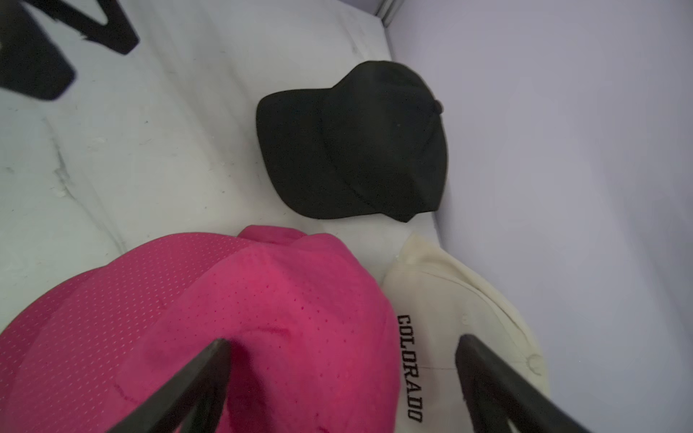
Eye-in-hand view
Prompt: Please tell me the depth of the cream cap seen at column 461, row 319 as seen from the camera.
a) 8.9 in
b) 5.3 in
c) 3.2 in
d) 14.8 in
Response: a

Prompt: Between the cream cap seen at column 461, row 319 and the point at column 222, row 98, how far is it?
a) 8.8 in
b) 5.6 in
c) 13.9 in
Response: c

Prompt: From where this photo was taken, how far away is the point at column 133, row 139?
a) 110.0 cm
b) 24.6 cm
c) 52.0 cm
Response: b

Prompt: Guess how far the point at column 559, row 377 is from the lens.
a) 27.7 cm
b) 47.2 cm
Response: a

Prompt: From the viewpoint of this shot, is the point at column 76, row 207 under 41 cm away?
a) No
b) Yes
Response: b

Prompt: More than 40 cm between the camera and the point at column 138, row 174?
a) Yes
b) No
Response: b

